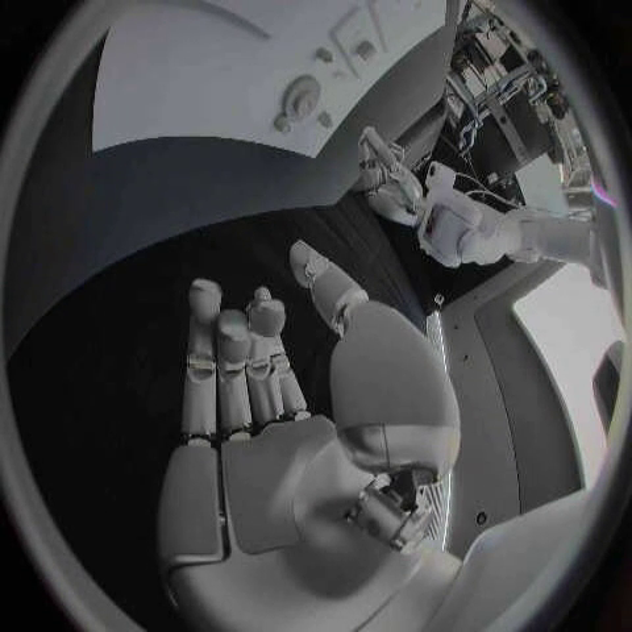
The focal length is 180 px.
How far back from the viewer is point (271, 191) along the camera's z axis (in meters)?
0.362

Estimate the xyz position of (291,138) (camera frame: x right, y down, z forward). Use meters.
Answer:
(-0.033, -0.243, 0.248)

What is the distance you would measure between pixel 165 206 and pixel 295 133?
0.226 meters

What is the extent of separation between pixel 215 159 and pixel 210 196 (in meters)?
0.061

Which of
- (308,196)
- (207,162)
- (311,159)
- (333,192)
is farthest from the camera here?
(333,192)

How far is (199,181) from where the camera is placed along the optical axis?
19.2 centimetres

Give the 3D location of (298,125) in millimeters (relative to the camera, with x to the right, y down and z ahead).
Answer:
(-20, -250, 229)

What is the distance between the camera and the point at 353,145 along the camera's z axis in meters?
0.413

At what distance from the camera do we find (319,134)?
28.3cm

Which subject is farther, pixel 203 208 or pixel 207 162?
pixel 203 208

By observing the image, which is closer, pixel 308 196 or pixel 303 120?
pixel 303 120

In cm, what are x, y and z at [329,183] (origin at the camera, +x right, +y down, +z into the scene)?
(6.8, -36.9, 55.8)

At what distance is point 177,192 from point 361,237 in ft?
7.875

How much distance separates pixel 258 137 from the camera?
7.93 inches

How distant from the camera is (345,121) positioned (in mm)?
293

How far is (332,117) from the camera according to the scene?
0.256m

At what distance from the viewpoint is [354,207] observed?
2.327 metres

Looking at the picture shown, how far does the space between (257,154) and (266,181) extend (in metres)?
0.080

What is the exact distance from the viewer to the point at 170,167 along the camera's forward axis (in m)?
0.140

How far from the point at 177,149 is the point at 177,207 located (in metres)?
0.081

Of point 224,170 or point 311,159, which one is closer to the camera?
point 224,170

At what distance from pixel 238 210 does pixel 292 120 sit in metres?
0.185

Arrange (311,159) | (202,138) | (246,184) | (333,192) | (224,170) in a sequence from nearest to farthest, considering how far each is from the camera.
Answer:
(202,138)
(224,170)
(246,184)
(311,159)
(333,192)
